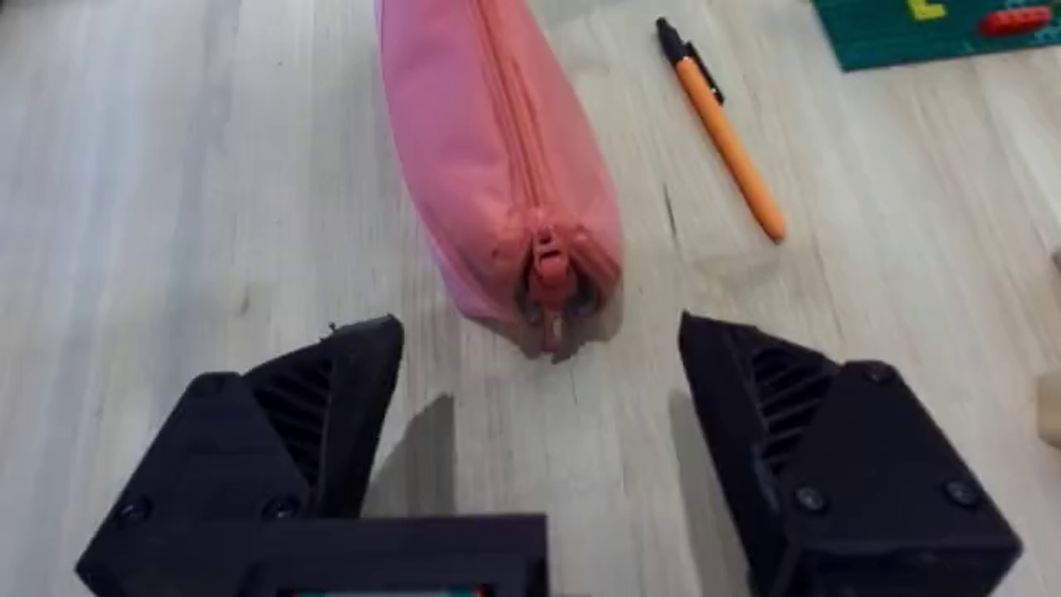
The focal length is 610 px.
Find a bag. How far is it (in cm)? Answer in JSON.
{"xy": [503, 163], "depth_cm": 22.7}
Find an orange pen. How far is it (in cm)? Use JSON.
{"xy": [702, 90], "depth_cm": 32.2}
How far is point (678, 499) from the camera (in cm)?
25.0
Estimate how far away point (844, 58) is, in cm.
33.5
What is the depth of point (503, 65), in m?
0.24
